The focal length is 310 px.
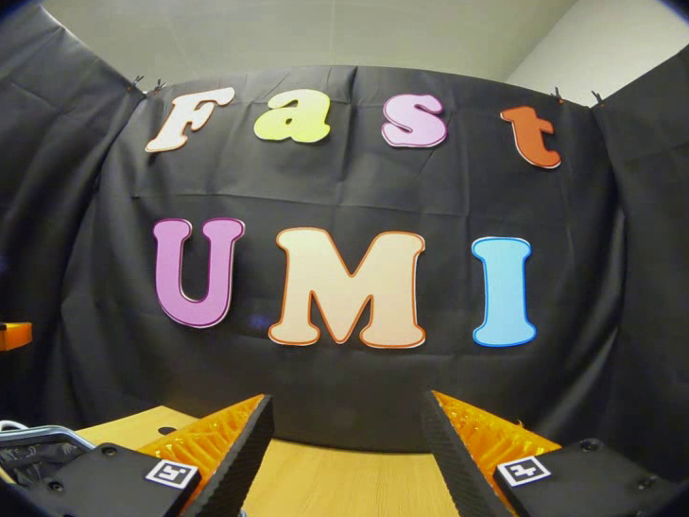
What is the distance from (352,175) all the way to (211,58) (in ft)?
8.640

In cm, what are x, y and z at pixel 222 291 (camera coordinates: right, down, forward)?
(-31.3, 9.5, 72.8)

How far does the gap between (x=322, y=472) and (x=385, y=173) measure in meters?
0.911

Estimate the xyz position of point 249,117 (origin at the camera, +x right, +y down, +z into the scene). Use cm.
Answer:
(-32.7, -54.9, 90.2)

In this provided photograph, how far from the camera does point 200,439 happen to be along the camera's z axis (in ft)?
0.306

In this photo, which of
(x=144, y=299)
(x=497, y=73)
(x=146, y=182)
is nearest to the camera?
(x=144, y=299)

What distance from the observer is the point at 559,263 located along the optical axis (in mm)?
715

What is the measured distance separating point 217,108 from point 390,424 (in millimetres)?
1286

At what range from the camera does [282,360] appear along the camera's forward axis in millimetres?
704

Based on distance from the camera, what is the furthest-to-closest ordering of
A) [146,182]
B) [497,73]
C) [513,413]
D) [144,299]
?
[497,73]
[146,182]
[144,299]
[513,413]

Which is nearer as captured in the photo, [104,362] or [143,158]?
[104,362]

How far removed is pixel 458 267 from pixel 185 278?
0.737 meters

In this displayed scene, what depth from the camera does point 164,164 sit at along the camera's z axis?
0.848 metres

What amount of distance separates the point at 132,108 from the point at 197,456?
1.454 m

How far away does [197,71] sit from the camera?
2.234m

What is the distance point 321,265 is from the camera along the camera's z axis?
2.454ft

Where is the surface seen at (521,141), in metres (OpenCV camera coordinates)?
(0.590, -0.452, 0.822)

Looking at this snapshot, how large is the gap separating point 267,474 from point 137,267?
0.741 m

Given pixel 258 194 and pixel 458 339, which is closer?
pixel 458 339

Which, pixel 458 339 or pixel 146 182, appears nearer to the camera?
pixel 458 339

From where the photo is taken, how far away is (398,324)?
0.712 metres

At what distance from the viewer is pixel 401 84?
91.6 cm

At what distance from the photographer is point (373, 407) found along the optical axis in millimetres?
674
